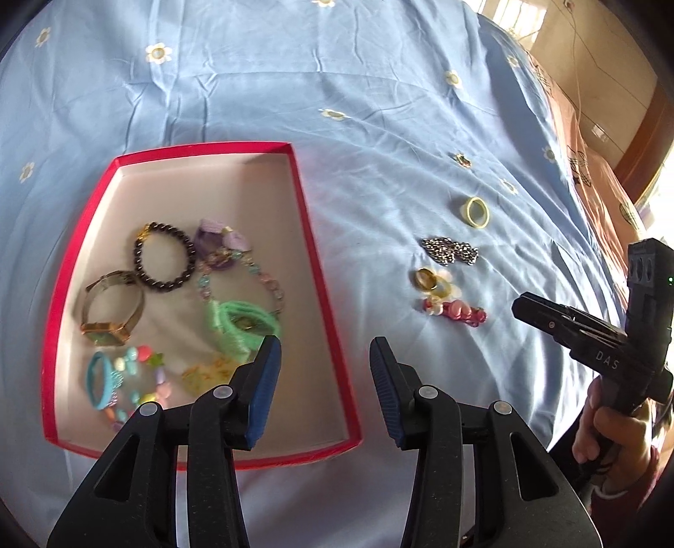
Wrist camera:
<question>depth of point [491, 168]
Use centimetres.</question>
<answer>It's roughly 39.8 cm from the lens.</answer>
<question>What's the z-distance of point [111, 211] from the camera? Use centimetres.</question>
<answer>About 19.2 cm.</answer>
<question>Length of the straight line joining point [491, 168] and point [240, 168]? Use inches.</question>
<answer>~17.7 in</answer>
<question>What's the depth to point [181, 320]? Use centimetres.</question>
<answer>Looks like 16.1 cm.</answer>
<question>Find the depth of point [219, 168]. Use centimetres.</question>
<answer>24.9 cm or so.</answer>
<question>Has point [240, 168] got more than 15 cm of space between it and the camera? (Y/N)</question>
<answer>Y</answer>
